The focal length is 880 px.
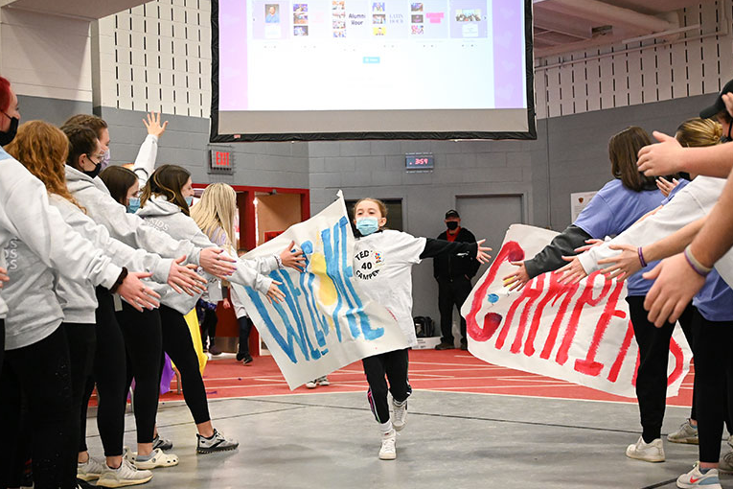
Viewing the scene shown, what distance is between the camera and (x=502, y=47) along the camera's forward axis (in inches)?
303

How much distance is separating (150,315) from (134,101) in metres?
7.77

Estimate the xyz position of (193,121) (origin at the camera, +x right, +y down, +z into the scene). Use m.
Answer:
(-2.40, -1.70, 12.30)

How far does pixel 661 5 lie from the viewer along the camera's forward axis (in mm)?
11458

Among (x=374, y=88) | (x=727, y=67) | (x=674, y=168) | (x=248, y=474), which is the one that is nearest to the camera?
(x=674, y=168)

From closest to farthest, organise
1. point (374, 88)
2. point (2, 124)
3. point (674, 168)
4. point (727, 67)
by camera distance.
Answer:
point (674, 168) < point (2, 124) < point (374, 88) < point (727, 67)

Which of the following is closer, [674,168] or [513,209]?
[674,168]

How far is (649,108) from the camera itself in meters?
12.5

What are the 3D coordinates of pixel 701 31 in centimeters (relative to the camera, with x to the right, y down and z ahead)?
(457, -291, 1200)

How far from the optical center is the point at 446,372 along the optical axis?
9.55 metres

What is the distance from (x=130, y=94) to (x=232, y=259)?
777 centimetres

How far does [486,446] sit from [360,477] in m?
0.99

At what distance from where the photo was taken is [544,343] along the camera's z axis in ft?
17.2

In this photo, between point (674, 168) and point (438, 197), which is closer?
point (674, 168)

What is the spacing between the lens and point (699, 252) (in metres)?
1.75

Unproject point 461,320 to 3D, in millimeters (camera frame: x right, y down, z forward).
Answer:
(1384, 1112, 12856)

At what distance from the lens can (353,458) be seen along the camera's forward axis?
4734 mm

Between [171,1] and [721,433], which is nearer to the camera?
[721,433]

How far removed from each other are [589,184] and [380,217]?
8.10m

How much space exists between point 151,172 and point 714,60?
904 cm

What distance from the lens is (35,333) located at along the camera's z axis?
314 centimetres

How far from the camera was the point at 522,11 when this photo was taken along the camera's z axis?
7733 millimetres

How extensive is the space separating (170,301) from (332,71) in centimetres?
343
